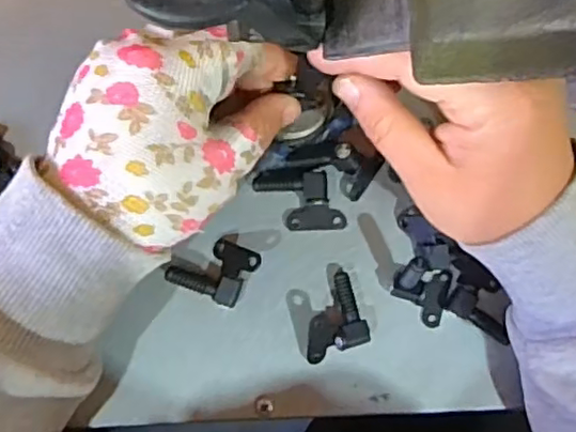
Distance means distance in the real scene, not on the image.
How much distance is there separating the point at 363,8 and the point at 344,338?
16.8cm

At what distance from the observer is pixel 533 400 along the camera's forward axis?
31.5 cm

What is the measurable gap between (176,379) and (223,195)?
10.6 cm

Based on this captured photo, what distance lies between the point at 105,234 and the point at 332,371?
0.454 ft

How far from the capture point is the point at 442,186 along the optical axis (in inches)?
10.41

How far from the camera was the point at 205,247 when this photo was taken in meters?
0.330

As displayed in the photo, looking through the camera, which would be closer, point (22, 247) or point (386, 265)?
point (22, 247)

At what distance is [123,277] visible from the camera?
0.259m

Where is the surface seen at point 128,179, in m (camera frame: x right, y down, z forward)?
(-0.057, -0.013, 0.244)

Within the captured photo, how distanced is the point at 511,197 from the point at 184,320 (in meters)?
0.166

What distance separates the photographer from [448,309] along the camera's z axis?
32.9 cm

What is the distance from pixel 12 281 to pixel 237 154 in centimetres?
9.6

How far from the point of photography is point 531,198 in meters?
0.255

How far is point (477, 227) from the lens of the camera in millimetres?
266

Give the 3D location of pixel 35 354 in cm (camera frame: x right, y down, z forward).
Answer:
(-9.3, 5.1, 25.2)

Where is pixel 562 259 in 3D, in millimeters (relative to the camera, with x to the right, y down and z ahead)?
(110, 17, 263)

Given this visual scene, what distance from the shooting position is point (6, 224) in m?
0.250

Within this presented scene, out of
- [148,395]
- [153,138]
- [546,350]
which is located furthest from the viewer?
[148,395]

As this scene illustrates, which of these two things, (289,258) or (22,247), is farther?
(289,258)

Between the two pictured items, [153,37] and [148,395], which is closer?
[153,37]

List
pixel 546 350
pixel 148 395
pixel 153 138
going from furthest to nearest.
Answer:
pixel 148 395
pixel 546 350
pixel 153 138

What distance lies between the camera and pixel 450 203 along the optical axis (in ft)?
0.876

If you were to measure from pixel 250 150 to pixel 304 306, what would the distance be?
9.1 centimetres
